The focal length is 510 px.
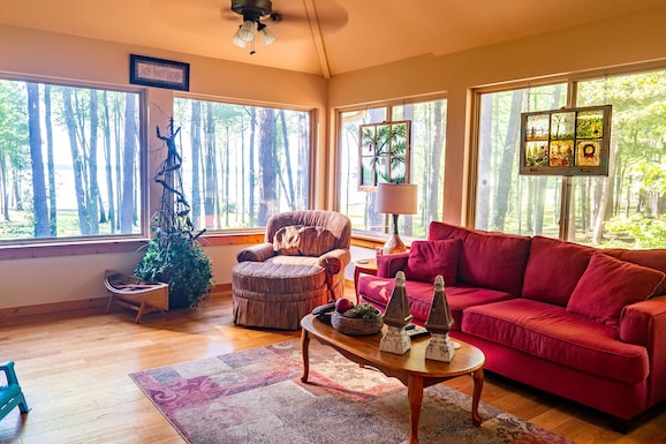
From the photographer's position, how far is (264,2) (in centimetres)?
384

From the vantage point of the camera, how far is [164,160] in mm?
4868

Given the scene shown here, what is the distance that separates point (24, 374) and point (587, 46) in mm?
4288

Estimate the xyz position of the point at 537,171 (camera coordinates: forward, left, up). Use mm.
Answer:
(3939, -1573, 390)

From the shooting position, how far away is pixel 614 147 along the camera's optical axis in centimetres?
354

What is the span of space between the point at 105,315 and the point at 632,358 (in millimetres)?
3953

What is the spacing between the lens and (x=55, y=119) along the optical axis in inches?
175

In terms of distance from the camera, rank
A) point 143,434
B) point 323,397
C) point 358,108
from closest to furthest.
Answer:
point 143,434 → point 323,397 → point 358,108

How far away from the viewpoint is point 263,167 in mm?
5663

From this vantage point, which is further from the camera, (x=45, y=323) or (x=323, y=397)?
(x=45, y=323)

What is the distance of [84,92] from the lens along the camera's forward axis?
14.9 ft

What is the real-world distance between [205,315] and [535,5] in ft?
11.8

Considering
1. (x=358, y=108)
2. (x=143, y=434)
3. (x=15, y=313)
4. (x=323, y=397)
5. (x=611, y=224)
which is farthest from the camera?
(x=358, y=108)

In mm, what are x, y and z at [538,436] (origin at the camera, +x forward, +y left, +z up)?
(2527, -1010, -1053)

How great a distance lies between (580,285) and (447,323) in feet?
4.06

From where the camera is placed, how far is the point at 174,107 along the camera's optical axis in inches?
197

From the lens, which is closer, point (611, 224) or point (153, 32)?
point (611, 224)

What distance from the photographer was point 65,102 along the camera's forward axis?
4466mm

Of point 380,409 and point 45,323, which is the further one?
point 45,323

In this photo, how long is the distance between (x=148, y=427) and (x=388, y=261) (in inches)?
86.0

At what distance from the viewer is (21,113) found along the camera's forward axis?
428 centimetres

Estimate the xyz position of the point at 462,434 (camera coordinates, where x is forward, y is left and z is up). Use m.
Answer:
(2.52, -0.64, -1.04)

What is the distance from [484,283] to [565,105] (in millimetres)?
1454
